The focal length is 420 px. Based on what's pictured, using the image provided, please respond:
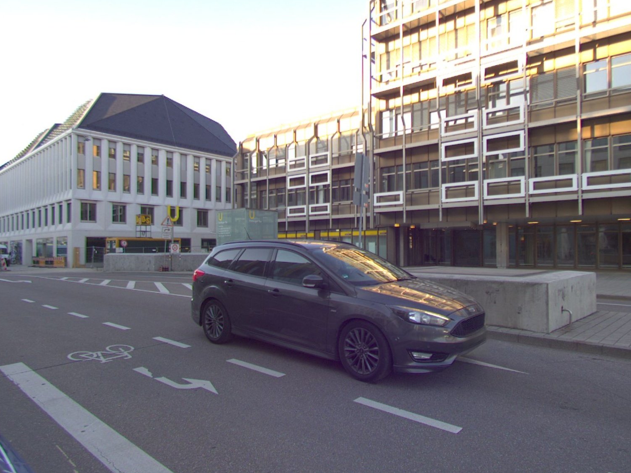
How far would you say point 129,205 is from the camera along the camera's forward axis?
148ft

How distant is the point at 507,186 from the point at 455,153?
389cm

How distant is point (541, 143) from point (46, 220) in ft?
164

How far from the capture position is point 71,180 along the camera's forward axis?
41591 millimetres

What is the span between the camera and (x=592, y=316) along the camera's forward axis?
25.0 feet

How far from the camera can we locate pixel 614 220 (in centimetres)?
2634

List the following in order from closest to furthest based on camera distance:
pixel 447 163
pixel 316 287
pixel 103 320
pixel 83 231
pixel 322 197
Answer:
pixel 316 287, pixel 103 320, pixel 447 163, pixel 322 197, pixel 83 231

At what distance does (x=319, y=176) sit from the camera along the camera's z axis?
1433 inches

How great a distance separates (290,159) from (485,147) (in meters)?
24.6

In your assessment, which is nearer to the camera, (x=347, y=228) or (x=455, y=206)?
(x=455, y=206)

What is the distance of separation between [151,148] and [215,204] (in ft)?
32.4

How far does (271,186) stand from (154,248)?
12.5 metres

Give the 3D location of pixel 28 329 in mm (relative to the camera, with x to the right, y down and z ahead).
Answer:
(-5083, 1599, 7574)

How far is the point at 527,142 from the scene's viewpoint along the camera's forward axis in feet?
74.5

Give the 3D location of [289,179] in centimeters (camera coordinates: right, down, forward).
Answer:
(-234, -493, 3746)

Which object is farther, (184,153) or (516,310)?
(184,153)

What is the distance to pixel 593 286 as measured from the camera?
312 inches

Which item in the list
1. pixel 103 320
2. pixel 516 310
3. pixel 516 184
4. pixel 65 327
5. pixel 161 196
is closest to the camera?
pixel 516 310

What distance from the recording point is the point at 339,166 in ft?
111

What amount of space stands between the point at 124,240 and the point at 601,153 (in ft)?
123

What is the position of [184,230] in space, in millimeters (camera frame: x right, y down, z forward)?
(-15342, -735, 49683)

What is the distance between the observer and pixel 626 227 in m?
26.0

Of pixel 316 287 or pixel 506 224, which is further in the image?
pixel 506 224
